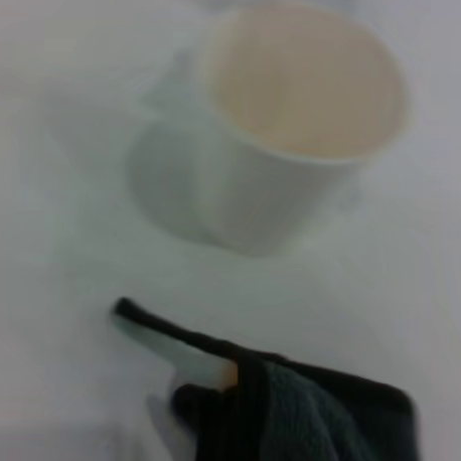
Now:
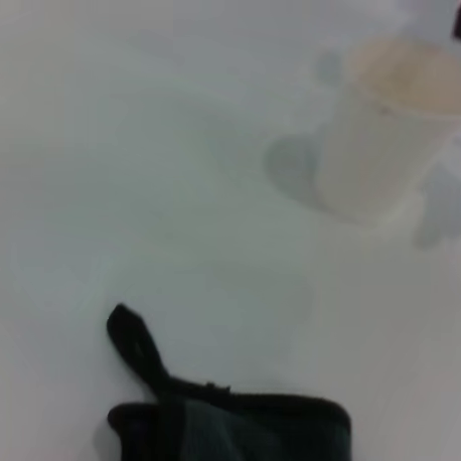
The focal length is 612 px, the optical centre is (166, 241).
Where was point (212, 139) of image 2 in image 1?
[67, 150]
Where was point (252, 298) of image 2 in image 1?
[132, 423]
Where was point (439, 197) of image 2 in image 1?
[374, 190]
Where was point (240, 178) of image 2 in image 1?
[108, 213]
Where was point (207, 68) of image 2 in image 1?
[54, 21]
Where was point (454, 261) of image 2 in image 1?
[395, 294]
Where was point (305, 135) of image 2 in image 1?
[196, 117]
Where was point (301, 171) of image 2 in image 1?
[192, 182]
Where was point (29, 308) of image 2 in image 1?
out of view
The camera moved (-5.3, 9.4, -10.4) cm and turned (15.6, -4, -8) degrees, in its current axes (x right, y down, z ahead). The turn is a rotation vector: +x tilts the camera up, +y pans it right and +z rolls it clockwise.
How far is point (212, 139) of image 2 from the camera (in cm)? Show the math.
Match in image 1: (67, 150)
Lens distortion: small
Without the rotation = (67, 150) rotated by (-15.6, 4, 8) degrees = (113, 307)
Parallax in y = 307 − 139 = 168 px
Pixels from centre = 307 − 241 = 66 px
Depth = (focal length × move down − pixels from centre × move ahead) ÷ parallax = (612 × 9.4 − 66 × (-10.4)) ÷ 168 = (5752.8 − (-686.4)) ÷ 168 = 6439.2 ÷ 168 = 38.3 cm
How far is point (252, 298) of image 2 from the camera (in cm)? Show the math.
Match in image 1: (132, 423)
Lens distortion: small
Without the rotation = (132, 423) rotated by (-15.6, 4, 8) degrees = (132, 620)
Parallax in y = 620 − 298 = 322 px
Pixels from centre = 620 − 241 = 379 px
Depth = (focal length × move down − pixels from centre × move ahead) ÷ parallax = (612 × 9.4 − 379 × (-10.4)) ÷ 322 = (5752.8 − (-3941.6)) ÷ 322 = 9694.4 ÷ 322 = 30.1 cm
